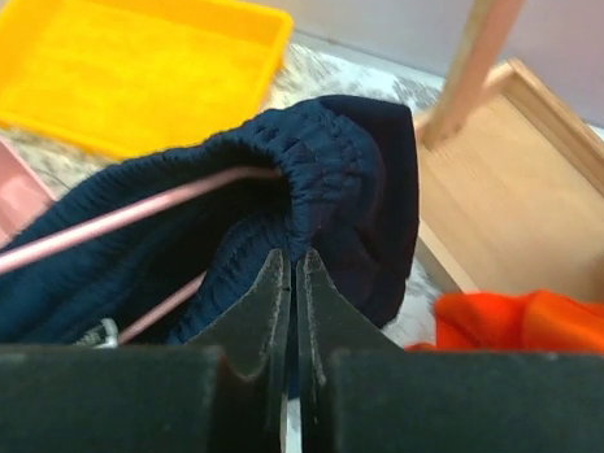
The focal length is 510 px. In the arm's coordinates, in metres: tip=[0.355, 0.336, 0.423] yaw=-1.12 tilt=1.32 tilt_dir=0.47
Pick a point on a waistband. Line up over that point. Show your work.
Waistband: pixel (326, 183)
Where the gripper would land: (322, 386)
Error right in the image ≈ 0.009 m
Error up in the image ≈ 0.027 m
Image right, in the arm's axes = (cos(yaw), sin(yaw)) = (cos(-1.12), sin(-1.12)) = (0.436, -0.900)
Image up, in the arm's axes = (-sin(yaw), cos(yaw)) = (0.900, 0.436)
Move = error right × image right + error up × image up = 0.009 × (0.436, -0.900) + 0.027 × (0.900, 0.436) = (0.028, 0.004) m
New position = tip + move = (0.355, 0.336) + (0.028, 0.004) = (0.383, 0.340) m
Distance to move = √(0.028² + 0.004²) = 0.028 m
Already lined up (within 0.02 m)? 0.028 ≥ 0.02, so no
